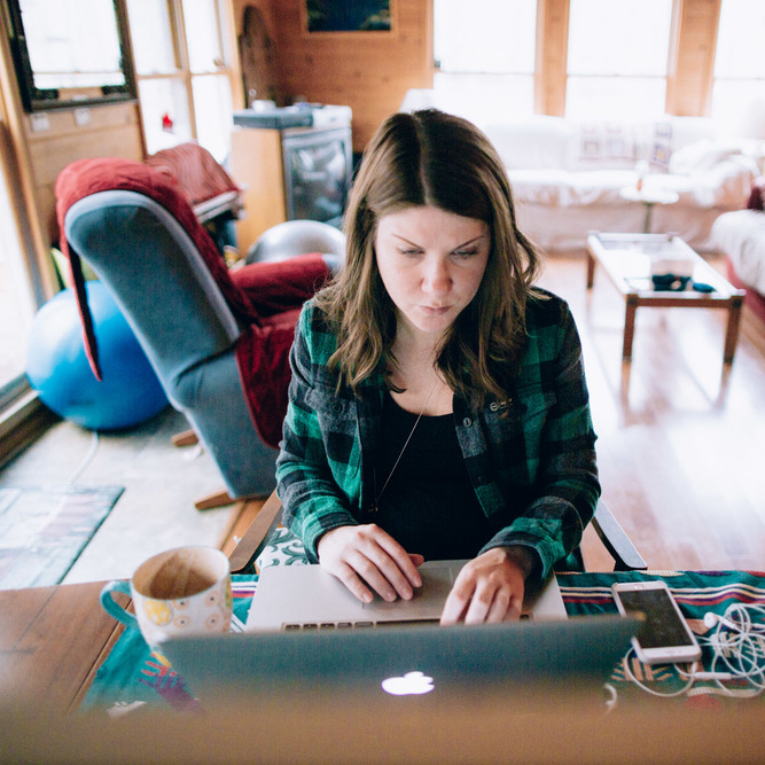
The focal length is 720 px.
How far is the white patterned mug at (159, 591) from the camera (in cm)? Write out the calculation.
Edges: (101, 597), (231, 597)
Real size parallel to the image plane ~ 11.3 cm
Apparent size = 231 - 101 = 130 px
Distance from the camera = focal length * real size / apparent size = 720 * 11.3 / 130 = 62.6 cm
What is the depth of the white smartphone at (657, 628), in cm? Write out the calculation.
Edges: (612, 585), (699, 660)
Real size parallel to the image plane ~ 12.3 cm
Apparent size = sqrt((699 - 612)**2 + (660 - 585)**2) = 115 px
Distance from the camera = focal length * real size / apparent size = 720 * 12.3 / 115 = 77.0 cm
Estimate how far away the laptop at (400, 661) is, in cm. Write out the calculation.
Edges: (174, 670), (629, 649)
Real size parallel to the image plane ~ 28.5 cm
Apparent size = sqrt((629 - 174)**2 + (670 - 649)**2) = 455 px
Distance from the camera = focal length * real size / apparent size = 720 * 28.5 / 455 = 45.1 cm
